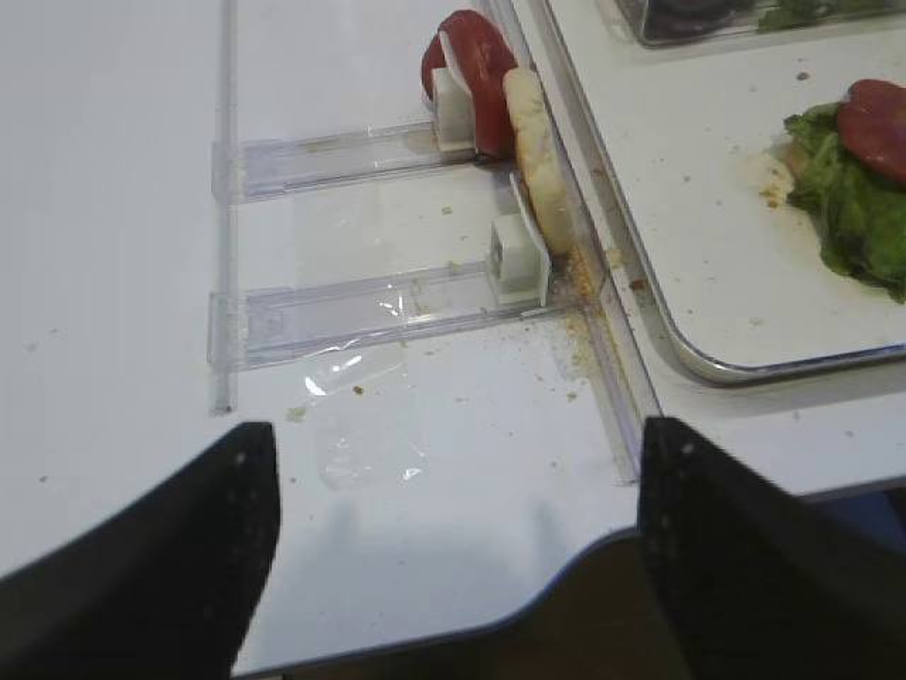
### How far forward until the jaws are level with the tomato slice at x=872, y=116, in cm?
24.3

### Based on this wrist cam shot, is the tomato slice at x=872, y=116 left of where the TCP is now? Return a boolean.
false

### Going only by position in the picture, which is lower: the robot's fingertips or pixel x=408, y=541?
pixel x=408, y=541

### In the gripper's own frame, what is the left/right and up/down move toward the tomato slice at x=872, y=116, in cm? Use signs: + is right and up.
[20.3, 3.2]

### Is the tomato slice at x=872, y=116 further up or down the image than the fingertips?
up

